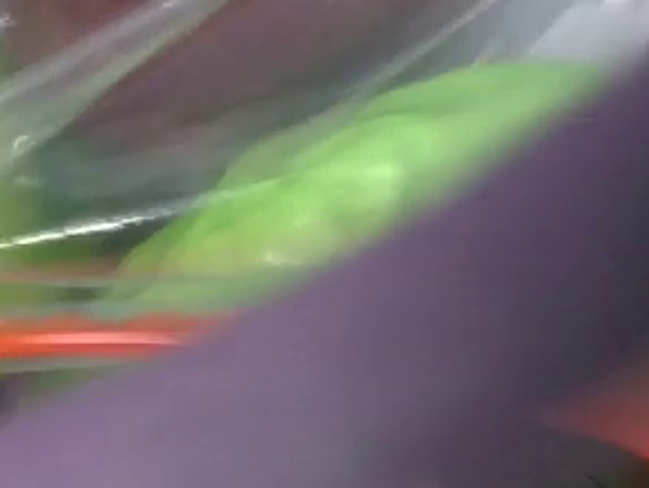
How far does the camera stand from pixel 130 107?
0.624ft

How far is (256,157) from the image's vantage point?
181 mm

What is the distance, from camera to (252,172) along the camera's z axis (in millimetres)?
180

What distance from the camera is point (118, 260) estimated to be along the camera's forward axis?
186 mm

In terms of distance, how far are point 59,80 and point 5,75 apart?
0.049ft

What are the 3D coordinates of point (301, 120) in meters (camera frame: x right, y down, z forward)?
(-0.005, -0.024, 0.179)

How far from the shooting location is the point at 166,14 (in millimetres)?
187

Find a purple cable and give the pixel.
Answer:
(154, 475)

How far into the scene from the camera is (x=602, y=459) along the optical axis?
0.336 ft

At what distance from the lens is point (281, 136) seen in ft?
0.588

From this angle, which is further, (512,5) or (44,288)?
(44,288)

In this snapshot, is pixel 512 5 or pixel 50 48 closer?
pixel 512 5

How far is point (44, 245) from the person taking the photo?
0.194 metres

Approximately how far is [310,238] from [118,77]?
0.195ft

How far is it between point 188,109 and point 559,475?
0.381 ft

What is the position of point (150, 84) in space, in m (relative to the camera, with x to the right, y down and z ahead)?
(-0.037, -0.034, 0.188)

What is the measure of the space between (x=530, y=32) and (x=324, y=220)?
1.95 inches
